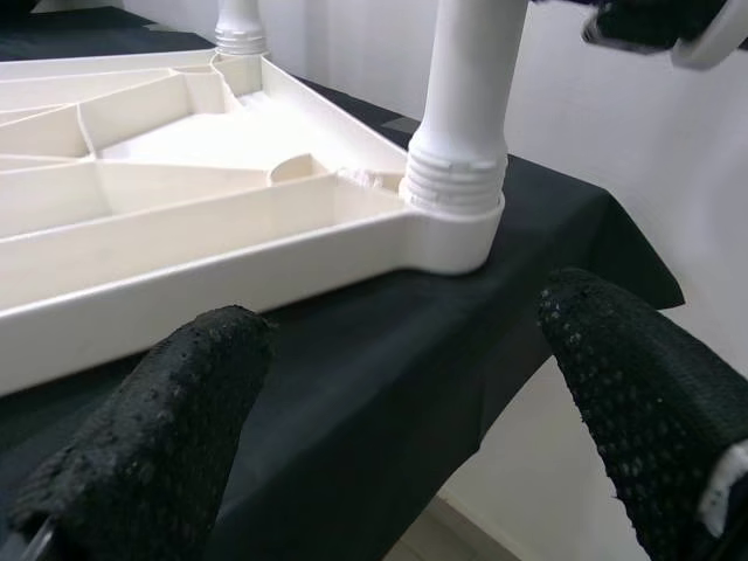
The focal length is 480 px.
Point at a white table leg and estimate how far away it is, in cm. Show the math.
Pixel: (240, 34)
Edges: (216, 28), (263, 28)
Span in the image = 263 - 216 = 47 px
True span ≈ 4.7 cm
Depth = focal length * true span / span in the image = 480 * 4.7 / 47 = 48.0 cm
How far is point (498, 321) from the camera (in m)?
0.278
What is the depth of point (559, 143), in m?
0.452
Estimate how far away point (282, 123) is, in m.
0.427
